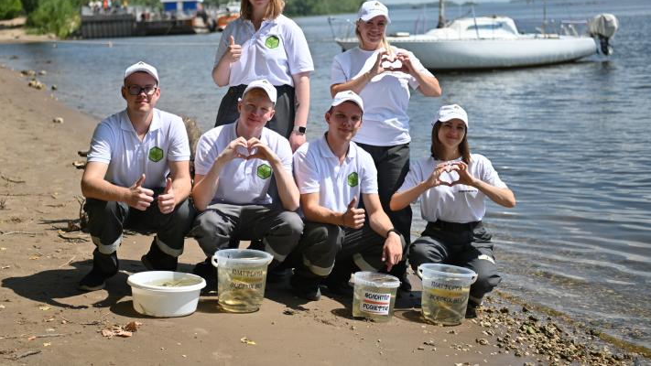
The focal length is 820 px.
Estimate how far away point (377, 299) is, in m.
5.086
